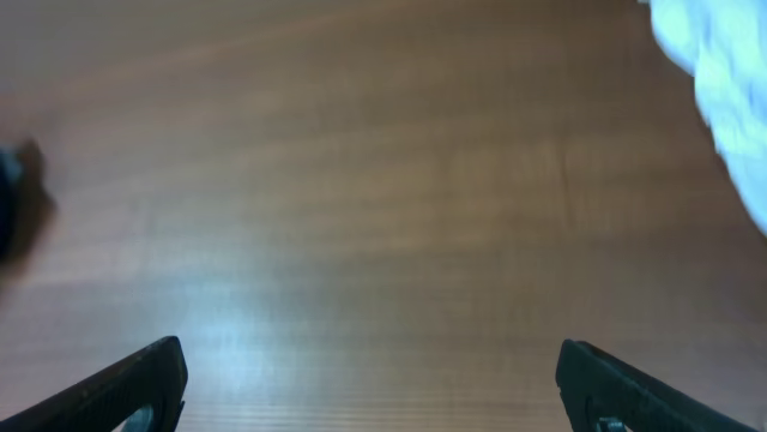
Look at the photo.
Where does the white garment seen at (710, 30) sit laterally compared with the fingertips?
right 298 millimeters
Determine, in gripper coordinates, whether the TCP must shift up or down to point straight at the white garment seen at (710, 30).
up
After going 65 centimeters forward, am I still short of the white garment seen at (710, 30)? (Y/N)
N
